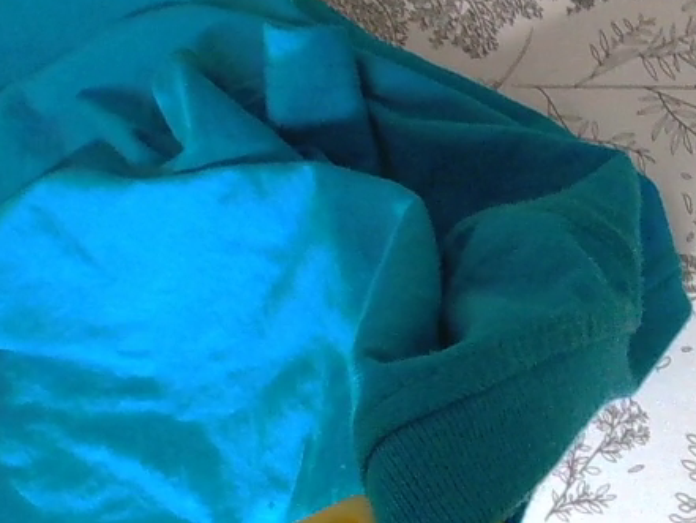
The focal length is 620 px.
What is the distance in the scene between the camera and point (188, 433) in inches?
11.31

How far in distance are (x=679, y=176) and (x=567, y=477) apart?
0.115m

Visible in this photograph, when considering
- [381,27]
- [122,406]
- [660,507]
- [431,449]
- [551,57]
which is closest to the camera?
[431,449]

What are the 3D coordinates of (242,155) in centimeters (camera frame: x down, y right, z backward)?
(-3.8, -3.8, -22.8)

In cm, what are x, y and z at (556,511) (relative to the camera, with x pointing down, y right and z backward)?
(9.3, 7.7, -22.0)

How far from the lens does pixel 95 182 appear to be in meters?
0.277

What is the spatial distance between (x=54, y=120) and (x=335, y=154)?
165 millimetres

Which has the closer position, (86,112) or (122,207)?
(122,207)

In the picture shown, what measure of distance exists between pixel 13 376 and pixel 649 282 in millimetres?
315

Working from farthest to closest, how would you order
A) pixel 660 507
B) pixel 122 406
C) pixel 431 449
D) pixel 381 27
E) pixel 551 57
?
pixel 122 406, pixel 381 27, pixel 551 57, pixel 660 507, pixel 431 449

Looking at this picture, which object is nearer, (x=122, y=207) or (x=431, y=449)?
(x=431, y=449)

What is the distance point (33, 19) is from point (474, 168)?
257 millimetres

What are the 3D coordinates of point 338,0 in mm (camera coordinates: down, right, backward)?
(-114, -4, -276)

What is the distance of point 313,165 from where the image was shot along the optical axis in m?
0.207

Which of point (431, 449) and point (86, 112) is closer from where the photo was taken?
point (431, 449)

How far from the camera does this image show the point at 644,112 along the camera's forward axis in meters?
0.214

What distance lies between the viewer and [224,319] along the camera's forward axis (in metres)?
0.263

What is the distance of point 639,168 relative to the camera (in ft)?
0.699

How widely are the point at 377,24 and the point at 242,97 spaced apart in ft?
0.215

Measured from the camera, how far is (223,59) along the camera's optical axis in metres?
0.269

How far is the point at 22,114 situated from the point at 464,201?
0.780ft

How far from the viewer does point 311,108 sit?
0.230m

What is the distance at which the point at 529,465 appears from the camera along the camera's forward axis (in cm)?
8.2
